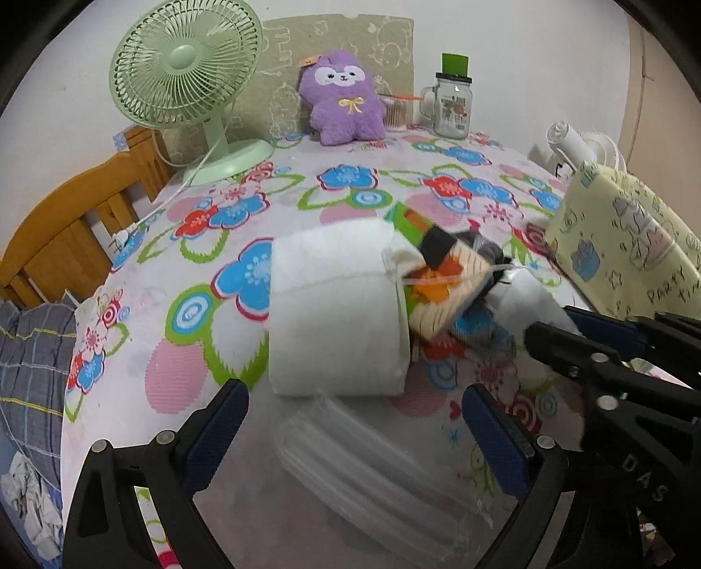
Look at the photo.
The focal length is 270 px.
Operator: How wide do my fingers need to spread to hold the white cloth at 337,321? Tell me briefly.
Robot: About 0.068 metres across.
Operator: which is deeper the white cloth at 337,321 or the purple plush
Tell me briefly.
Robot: Probably the purple plush.
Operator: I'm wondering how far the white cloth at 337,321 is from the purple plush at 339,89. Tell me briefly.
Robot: Close to 0.431 metres.
